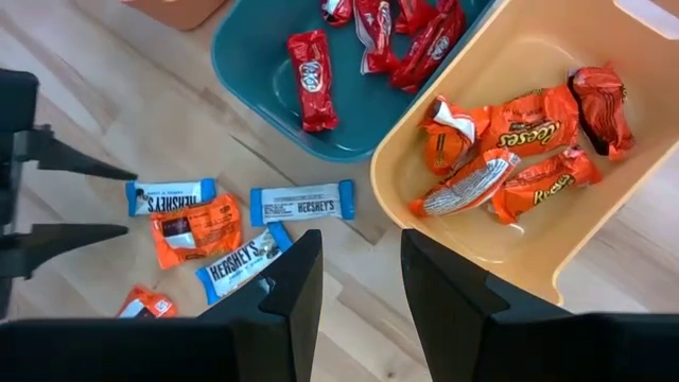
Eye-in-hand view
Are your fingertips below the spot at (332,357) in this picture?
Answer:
No.
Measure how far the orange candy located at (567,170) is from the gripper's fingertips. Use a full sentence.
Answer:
The gap from the gripper tips to the orange candy located at (567,170) is around 21cm.
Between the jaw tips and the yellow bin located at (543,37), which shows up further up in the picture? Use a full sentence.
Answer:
The yellow bin located at (543,37) is further up in the picture.
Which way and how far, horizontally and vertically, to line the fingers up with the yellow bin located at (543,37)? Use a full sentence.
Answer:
The sideways and vertical offset from the gripper's axis to the yellow bin located at (543,37) is 15cm to the right and 7cm up.
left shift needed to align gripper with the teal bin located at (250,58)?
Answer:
Yes.
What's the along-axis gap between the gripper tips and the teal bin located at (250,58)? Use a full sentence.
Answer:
The forward distance from the fingertips along the gripper's pointing direction to the teal bin located at (250,58) is 20cm.
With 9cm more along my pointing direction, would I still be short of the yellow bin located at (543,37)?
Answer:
Yes.
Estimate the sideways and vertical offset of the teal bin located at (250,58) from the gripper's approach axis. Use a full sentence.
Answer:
The alignment correction needed for the teal bin located at (250,58) in the gripper's own frame is 8cm to the left and 6cm up.
